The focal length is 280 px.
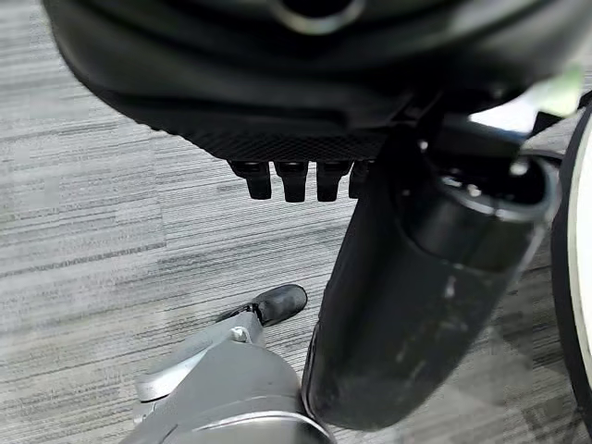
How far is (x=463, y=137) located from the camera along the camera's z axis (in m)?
0.05

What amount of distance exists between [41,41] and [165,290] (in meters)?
0.67

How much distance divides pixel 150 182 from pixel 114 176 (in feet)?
0.24

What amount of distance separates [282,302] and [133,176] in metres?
0.42

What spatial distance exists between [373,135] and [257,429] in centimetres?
13.3

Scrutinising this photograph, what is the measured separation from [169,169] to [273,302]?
14.61 inches

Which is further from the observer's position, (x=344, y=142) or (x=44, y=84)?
(x=44, y=84)

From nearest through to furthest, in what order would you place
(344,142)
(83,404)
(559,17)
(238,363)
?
(559,17) < (344,142) < (238,363) < (83,404)

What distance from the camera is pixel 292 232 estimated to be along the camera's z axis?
624 mm

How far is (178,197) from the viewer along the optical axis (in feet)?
1.99

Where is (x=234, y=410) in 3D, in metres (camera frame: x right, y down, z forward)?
(-0.037, 0.085, 0.137)

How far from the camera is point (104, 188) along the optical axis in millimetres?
590

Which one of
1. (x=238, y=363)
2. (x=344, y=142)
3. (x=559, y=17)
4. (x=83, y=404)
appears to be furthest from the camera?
(x=83, y=404)

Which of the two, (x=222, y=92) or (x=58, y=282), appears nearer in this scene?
(x=222, y=92)

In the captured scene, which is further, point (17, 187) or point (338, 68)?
point (17, 187)

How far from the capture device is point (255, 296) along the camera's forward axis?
0.59m

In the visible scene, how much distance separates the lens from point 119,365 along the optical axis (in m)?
0.54

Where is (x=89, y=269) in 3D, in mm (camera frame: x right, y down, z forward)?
(-442, 69, 558)

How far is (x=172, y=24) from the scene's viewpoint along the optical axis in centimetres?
4.0

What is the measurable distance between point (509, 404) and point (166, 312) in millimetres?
773

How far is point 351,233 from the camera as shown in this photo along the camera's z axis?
0.06 meters

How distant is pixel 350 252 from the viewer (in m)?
0.06

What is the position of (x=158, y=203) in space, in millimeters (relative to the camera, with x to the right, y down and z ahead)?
(-325, -66, 599)
